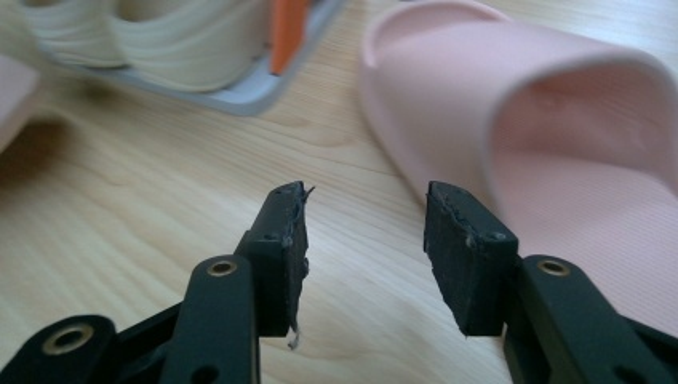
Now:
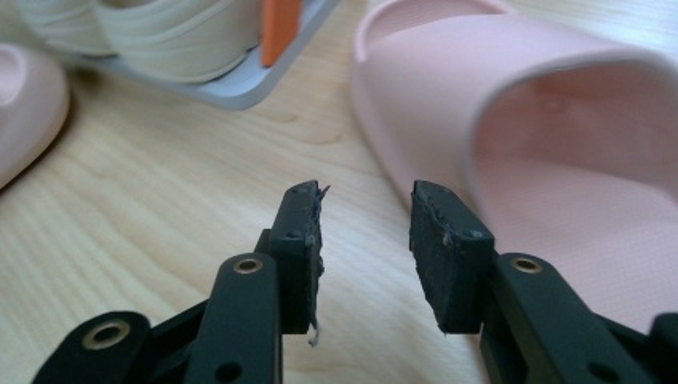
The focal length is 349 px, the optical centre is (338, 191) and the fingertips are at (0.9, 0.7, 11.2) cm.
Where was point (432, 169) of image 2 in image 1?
[449, 168]
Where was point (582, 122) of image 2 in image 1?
[579, 117]
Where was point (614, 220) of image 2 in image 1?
[614, 205]
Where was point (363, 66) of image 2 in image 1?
[373, 71]
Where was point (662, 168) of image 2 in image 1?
[654, 156]
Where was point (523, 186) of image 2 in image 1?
[529, 178]
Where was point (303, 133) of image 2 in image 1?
[314, 136]
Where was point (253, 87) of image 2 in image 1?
[261, 94]
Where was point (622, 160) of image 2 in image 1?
[617, 150]
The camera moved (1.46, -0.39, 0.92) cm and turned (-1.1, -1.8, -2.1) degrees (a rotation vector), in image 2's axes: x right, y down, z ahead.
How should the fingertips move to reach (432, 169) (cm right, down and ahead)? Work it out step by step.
Match in image 1: (449, 168)
Lens distortion: small
With the camera's turn undone = (449, 168) rotated by (1.1, 1.8, 2.1) degrees = (462, 165)
Parallax in x = 462 - 432 = 30 px
Pixels from centre = 462 - 338 = 124 px
Depth = (focal length * move right - pixels from centre * move ahead) / parallax = (349 * 1.46 - 124 * 0.92) / 30 = (509.54 - 114.08) / 30 = 395.46 / 30 = 13.2 cm
Right of the camera = (x - centre x) * depth / focal length = (432 - 338) * 13.2 / 349 = 3.6 cm
Down from the camera = (y - centre y) * depth / focal length = (169 - 191) * 13.2 / 349 = -0.8 cm
Offset = (right, down, depth) - fingertips = (3.6, -0.8, 13.2) - (0.9, 0.7, 11.2) = (2.7, -1.5, 2.0) cm
Would closing now pinch that exact spot? no
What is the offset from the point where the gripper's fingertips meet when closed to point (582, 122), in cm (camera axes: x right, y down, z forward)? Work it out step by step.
Match in image 1: (579, 117)
Lens distortion: small
With the camera's turn undone = (579, 117) rotated by (1.1, 1.8, 2.1) degrees = (599, 118)
Parallax in x = 599 - 582 = 17 px
Pixels from centre = 599 - 338 = 261 px
Depth = (focal length * move right - pixels from centre * move ahead) / parallax = (349 * 1.46 - 261 * 0.92) / 17 = (509.54 - 240.12) / 17 = 269.42 / 17 = 15.8 cm
Right of the camera ≈ 11.2 cm
Down from the camera ≈ -3.2 cm
Offset = (right, down, depth) - fingertips = (11.2, -3.2, 15.8) - (0.9, 0.7, 11.2) = (10.3, -3.9, 4.6) cm
Would closing now pinch that exact spot? no
